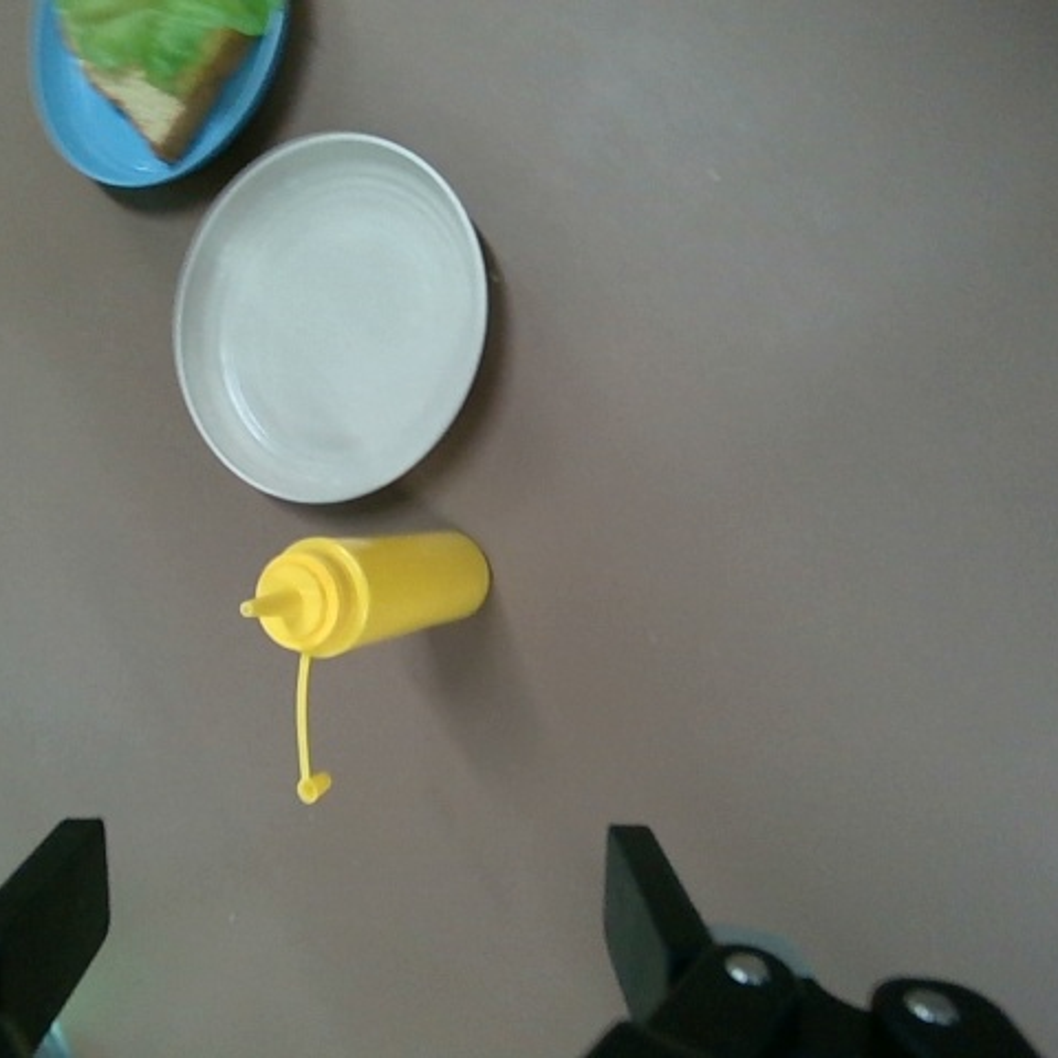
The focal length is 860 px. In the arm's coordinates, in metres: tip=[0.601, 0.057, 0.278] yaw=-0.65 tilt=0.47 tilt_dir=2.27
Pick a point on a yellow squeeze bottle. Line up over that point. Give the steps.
Yellow squeeze bottle: pixel (333, 596)
Going straight down, the gripper lands at: (647, 645)
Error right in the image ≈ -0.085 m
Error up in the image ≈ 0.034 m
Image right, in the arm's axes = (cos(yaw), sin(yaw)) = (cos(-0.65), sin(-0.65)) = (0.796, -0.605)
Image up, in the arm's axes = (-sin(yaw), cos(yaw)) = (0.605, 0.796)
Move = error right * image right + error up * image up = -0.085 * (0.796, -0.605) + 0.034 * (0.605, 0.796) = (-0.047, 0.078) m
New position = tip + move = (0.601, 0.057) + (-0.047, 0.078) = (0.554, 0.135) m
Length of the move = sqrt((-0.047)^2 + 0.078^2) = 0.091 m
Lined up to begin with (within 0.02 m)? 0.091 >= 0.02, so no
